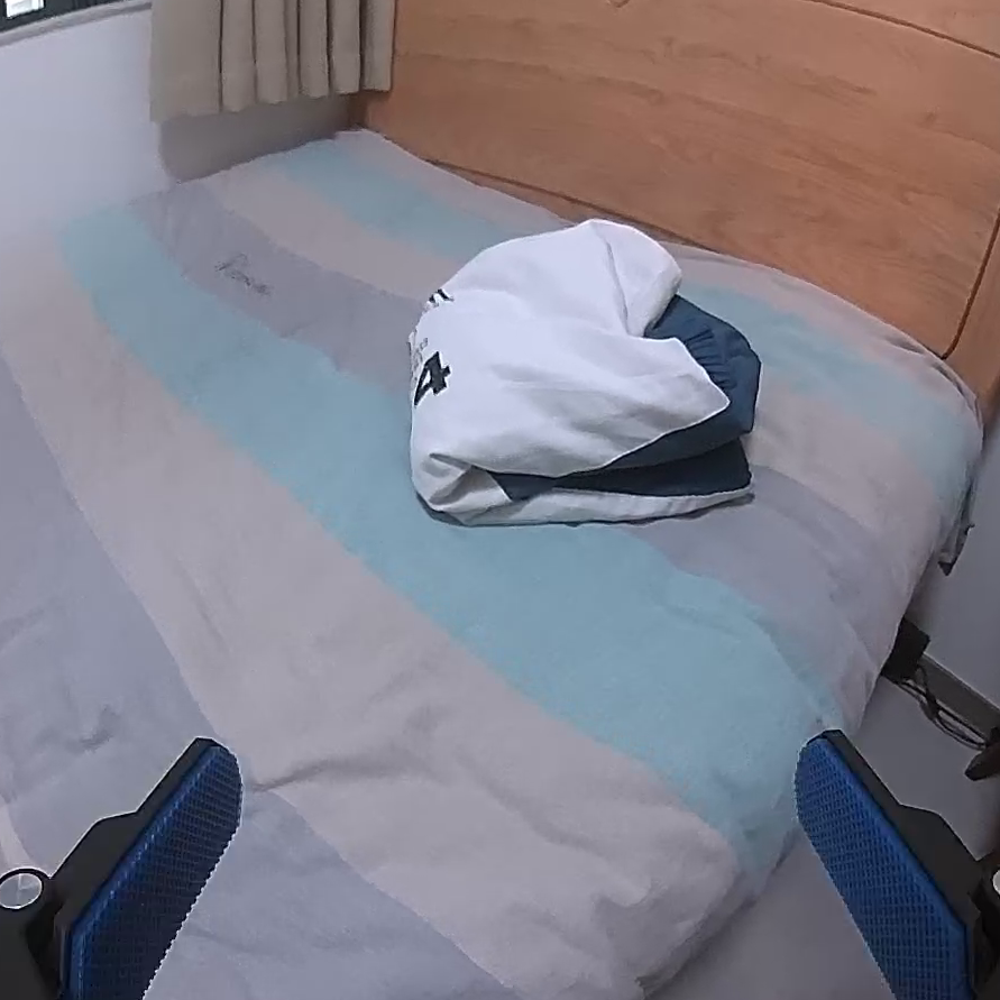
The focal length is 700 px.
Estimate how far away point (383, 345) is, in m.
0.696
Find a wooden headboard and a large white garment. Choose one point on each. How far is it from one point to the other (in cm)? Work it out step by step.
Wooden headboard: at (855, 98), depth ≈ 63.7 cm
Large white garment: at (537, 376), depth ≈ 45.9 cm
Offset in the image plane ≈ 60.3 cm
Depth offset = 63.7 - 45.9 = 17.8 cm
Total distance = sqrt(offset in the image plane^2 + depth offset^2) = sqrt(60.3^2 + 17.8^2) = 62.9 cm
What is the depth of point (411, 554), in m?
0.476
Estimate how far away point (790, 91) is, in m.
0.692
